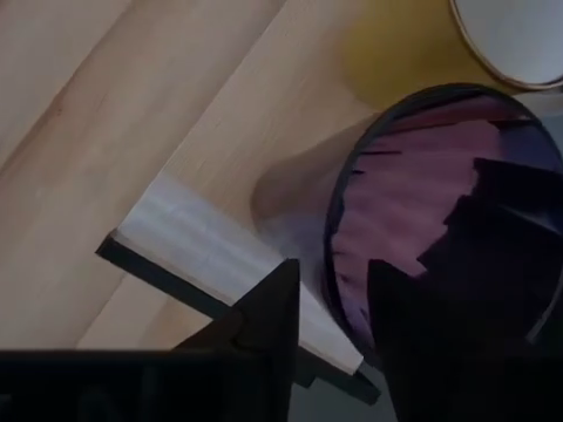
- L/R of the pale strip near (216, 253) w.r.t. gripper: left
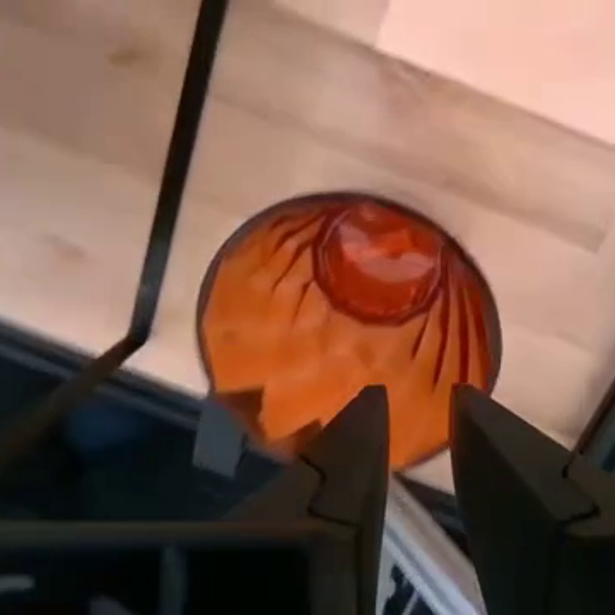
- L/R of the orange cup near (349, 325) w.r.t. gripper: left
